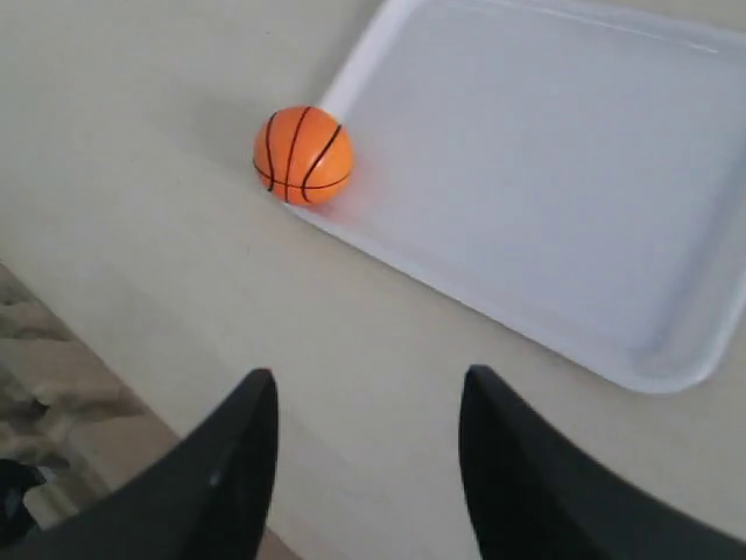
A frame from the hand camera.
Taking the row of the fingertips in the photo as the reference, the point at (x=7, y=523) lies below it.
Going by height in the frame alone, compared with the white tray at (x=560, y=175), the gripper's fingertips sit lower.
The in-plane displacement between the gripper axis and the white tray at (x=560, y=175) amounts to 10.9 cm to the right and 0.1 cm up.
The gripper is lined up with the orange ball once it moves 3.5 cm to the left and 1.3 cm up.
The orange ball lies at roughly 31.8 cm from the camera.
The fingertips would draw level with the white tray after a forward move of 21.8 cm.
